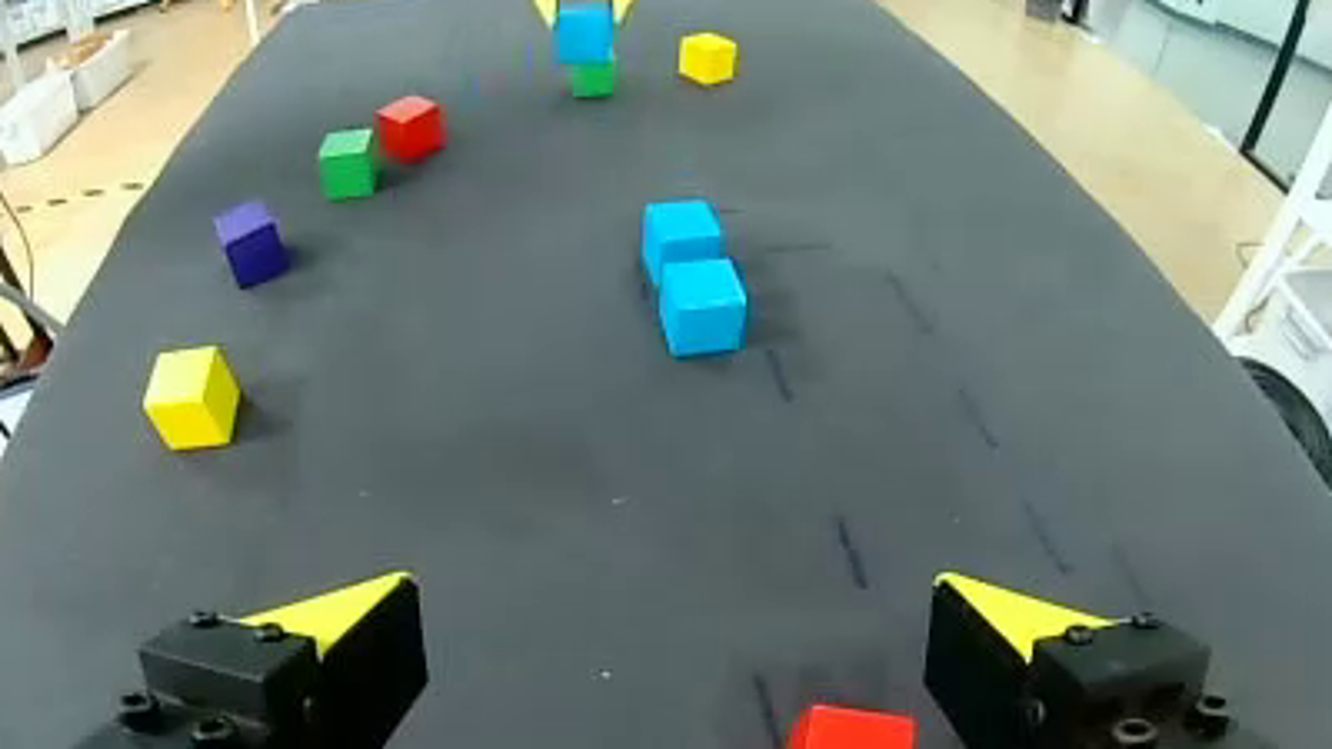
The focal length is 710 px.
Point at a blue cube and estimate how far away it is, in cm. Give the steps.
Location: (704, 294)
Endpoints: (704, 261), (704, 354)
Size in pixels = 354 - 261 = 93 px
Physical size ≈ 4.0 cm
Depth = focal length * physical size / size in pixels = 710 * 4.0 / 93 = 30.5 cm
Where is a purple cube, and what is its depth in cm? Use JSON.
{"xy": [254, 248], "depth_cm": 30.2}
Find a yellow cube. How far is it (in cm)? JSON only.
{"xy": [194, 394], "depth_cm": 22.1}
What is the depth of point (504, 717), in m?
0.187
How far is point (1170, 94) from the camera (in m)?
3.063
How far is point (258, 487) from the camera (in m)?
0.231
